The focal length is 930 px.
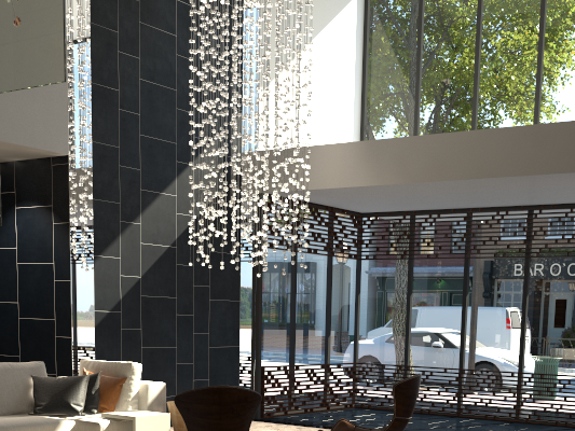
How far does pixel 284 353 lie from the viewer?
12.3 meters

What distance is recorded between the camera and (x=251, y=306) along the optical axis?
1185cm

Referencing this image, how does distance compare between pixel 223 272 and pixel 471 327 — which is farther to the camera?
pixel 471 327

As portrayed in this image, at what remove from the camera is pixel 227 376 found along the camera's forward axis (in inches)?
448

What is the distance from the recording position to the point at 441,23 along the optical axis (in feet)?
44.1

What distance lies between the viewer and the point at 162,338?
10554 millimetres

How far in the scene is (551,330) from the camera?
39.1 feet

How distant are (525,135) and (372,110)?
418cm

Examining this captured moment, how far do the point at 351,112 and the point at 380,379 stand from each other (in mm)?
3730

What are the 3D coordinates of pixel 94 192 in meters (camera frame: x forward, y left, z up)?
(9.95, 1.95, 0.20)

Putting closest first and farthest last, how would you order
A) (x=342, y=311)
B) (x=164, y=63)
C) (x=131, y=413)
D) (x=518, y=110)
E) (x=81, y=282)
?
1. (x=131, y=413)
2. (x=81, y=282)
3. (x=164, y=63)
4. (x=518, y=110)
5. (x=342, y=311)

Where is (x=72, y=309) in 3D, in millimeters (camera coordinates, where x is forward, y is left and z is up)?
(9589, 2163, -943)

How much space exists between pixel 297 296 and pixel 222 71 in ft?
11.3

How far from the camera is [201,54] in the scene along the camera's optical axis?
10.4m

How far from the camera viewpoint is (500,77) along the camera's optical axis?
12816 millimetres

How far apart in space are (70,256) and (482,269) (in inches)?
222

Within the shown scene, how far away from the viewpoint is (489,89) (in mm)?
12883

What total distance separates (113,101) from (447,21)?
16.9 feet

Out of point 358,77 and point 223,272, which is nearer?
point 223,272

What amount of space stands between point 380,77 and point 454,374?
4.27 metres

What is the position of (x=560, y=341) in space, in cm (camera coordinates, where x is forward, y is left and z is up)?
(1183, -350, -155)

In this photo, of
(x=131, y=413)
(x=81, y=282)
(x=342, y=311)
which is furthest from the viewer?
(x=342, y=311)

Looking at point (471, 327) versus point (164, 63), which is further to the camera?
point (471, 327)
